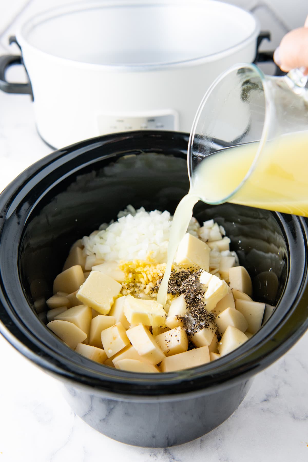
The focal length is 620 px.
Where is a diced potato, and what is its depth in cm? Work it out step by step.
Position in the image: (185, 360)
Edge pixels: (159, 367), (209, 353)
Size in pixels = √((209 - 159)² + (367 - 353)²) = 52 px
Physical size ≈ 3.5 cm
Depth = focal length · physical size / size in pixels = 620 · 3.5 / 52 = 41.7 cm
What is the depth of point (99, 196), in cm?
52.9
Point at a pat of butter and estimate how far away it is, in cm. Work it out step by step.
Position in the image: (98, 292)
Edge pixels: (78, 299), (120, 284)
Size in pixels = √((120 - 78)² + (299 - 284)²) = 45 px
Physical size ≈ 3.4 cm
Depth = focal length · physical size / size in pixels = 620 · 3.4 / 45 = 46.8 cm
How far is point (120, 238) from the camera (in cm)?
53.0
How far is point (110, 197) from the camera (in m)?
0.538
